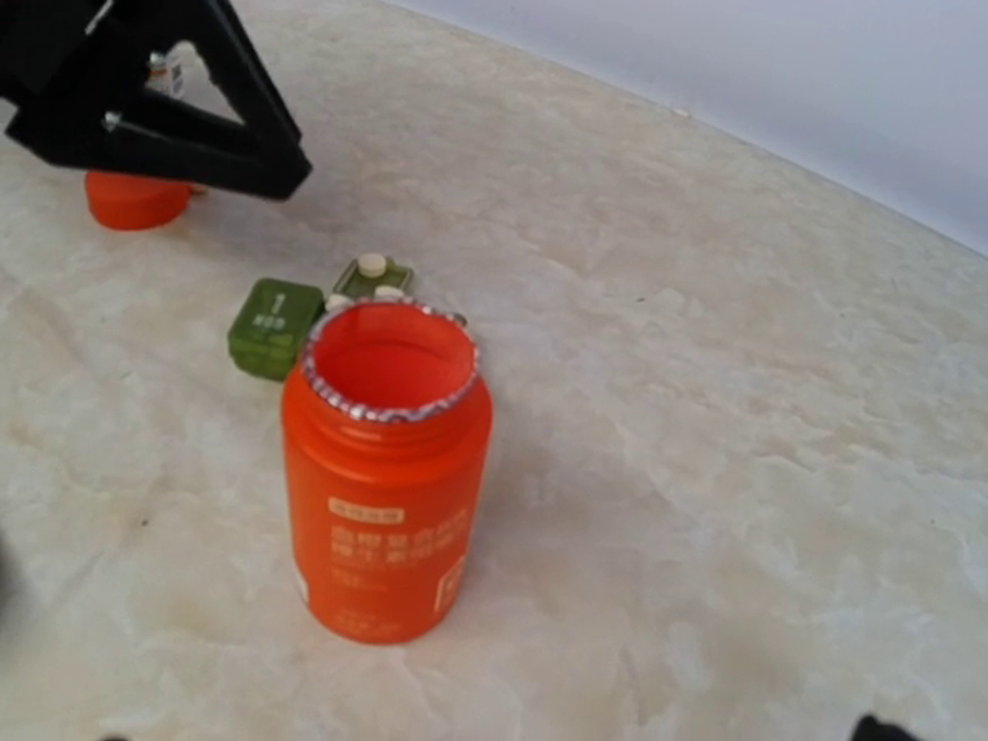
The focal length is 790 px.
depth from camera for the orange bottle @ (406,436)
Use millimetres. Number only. 172
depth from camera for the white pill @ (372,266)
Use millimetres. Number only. 345
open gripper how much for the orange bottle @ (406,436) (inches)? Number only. 1.9
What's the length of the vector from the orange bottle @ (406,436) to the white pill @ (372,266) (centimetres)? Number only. 18.6
